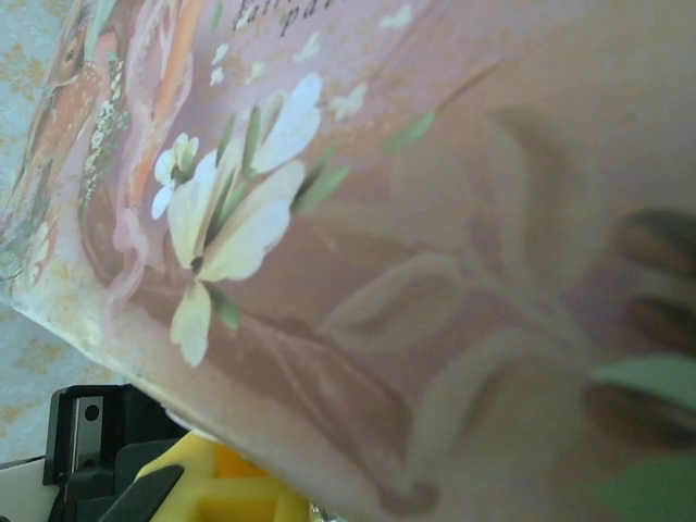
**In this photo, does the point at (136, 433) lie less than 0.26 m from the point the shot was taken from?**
Yes

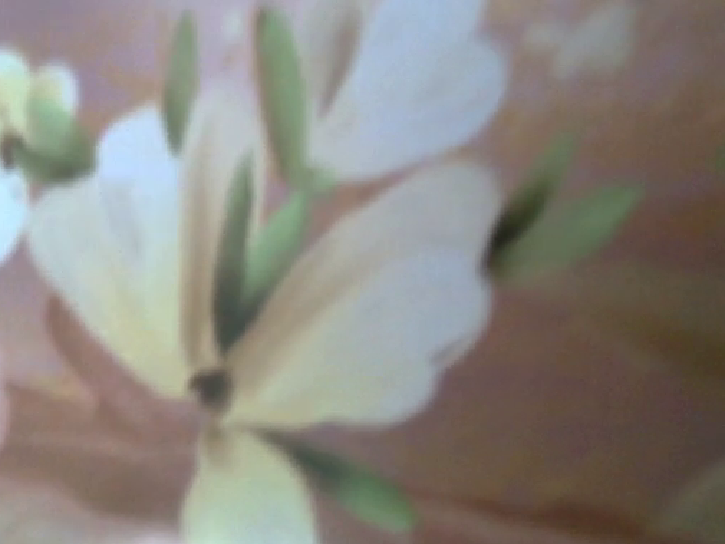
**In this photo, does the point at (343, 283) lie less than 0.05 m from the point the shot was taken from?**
No

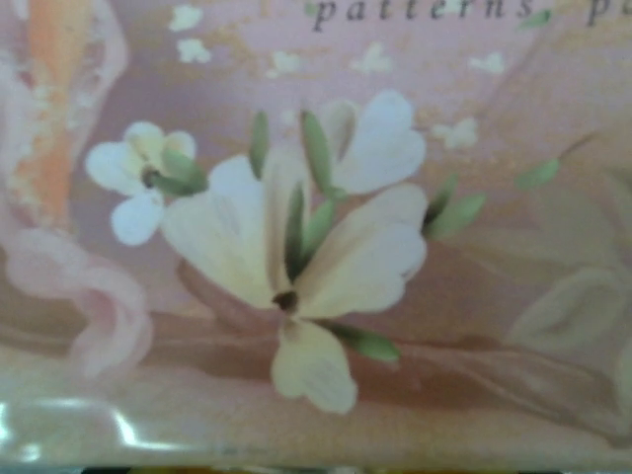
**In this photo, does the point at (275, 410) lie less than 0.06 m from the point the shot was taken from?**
Yes

